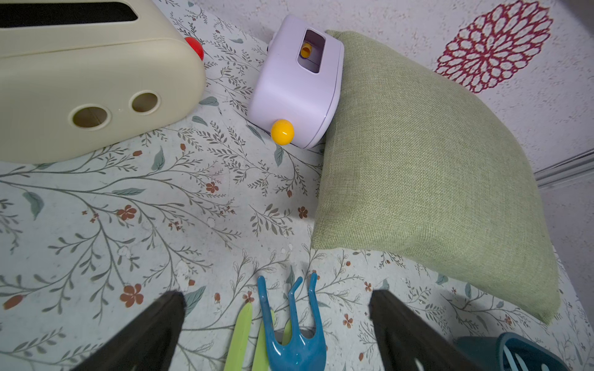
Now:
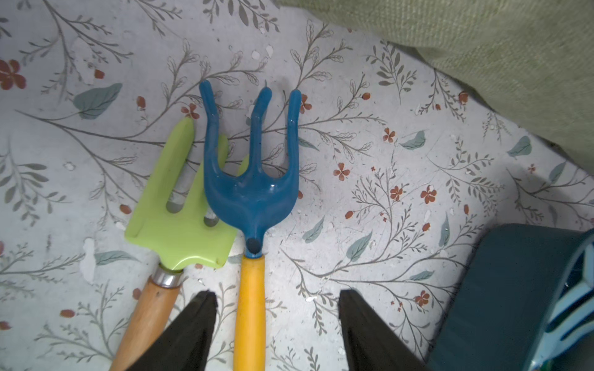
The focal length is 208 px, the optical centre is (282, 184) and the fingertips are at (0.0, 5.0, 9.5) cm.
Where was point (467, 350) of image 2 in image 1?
out of view
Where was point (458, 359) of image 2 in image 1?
out of view
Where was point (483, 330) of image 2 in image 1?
out of view
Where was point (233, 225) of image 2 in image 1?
out of view
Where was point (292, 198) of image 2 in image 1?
[324, 353]
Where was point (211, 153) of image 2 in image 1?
[268, 329]
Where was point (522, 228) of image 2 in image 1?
[469, 341]
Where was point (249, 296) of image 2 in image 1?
out of view
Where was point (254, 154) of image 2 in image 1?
[293, 322]
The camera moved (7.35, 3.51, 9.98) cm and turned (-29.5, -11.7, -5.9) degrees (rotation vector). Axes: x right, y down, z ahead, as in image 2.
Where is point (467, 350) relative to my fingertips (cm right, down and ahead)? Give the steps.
Match in image 1: out of view, so can't triangulate
Estimated depth ≈ 17.5 cm
Right of the camera ≈ 15.6 cm
Down from the camera ≈ 13.1 cm
From the fingertips = (right, down, depth) − fingertips = (15.6, 13.1, 17.5) − (0.0, 5.0, 9.5) = (15.6, 8.1, 8.0) cm
Is that point where the fingertips would close? no
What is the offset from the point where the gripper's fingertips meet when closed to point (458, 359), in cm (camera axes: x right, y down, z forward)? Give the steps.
Match in image 1: out of view, so can't triangulate
Estimated depth ≈ 17.8 cm
Right of the camera ≈ 15.1 cm
Down from the camera ≈ 14.1 cm
From the fingertips = (right, down, depth) − fingertips = (15.1, 14.1, 17.8) − (0.0, 5.0, 9.5) = (15.1, 9.1, 8.3) cm
Is that point where the fingertips would close? no
